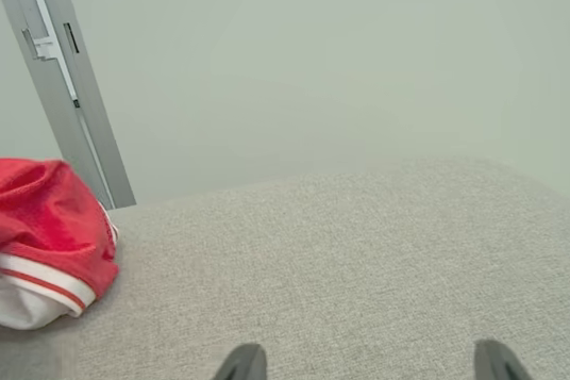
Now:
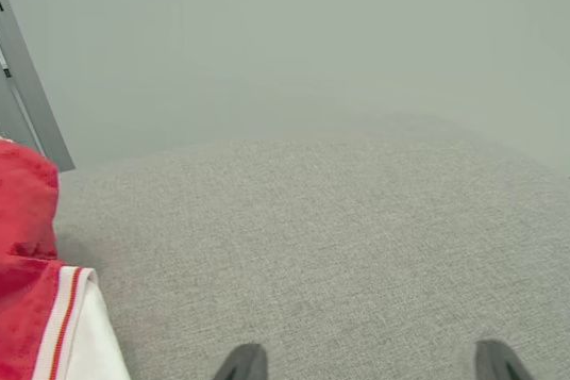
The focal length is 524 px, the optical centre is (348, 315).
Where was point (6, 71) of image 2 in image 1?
[76, 102]
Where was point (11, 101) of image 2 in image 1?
[78, 133]
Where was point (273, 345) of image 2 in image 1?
out of view
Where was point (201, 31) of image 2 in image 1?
[260, 74]
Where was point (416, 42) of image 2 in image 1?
[466, 86]
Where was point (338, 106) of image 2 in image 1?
[387, 147]
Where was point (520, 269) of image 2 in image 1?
out of view
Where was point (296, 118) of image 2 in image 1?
[346, 157]
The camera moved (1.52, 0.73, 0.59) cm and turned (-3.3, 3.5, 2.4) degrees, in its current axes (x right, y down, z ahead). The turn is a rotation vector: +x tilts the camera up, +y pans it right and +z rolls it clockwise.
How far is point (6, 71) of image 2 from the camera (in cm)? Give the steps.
In image 1: (76, 102)
Lens distortion: too large to triangulate
Depth ≈ 61.2 cm
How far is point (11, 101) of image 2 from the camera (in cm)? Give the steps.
In image 1: (78, 133)
Lens distortion: too large to triangulate
Depth ≈ 62.9 cm
